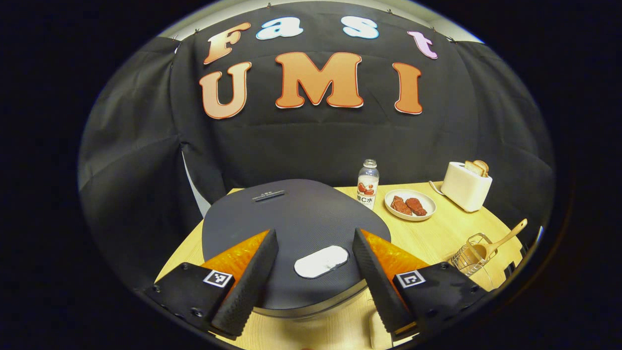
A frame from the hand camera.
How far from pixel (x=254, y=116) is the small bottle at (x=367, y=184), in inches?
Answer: 21.7 in.
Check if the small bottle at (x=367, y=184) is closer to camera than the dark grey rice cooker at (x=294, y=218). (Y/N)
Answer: N.
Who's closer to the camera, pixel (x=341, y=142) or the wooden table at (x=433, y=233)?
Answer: The wooden table at (x=433, y=233).
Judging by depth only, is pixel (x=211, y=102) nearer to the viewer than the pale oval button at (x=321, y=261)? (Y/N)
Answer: N.
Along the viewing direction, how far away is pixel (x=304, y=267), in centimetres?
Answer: 11.9 cm.
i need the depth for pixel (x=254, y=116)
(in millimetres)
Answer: 620 mm.
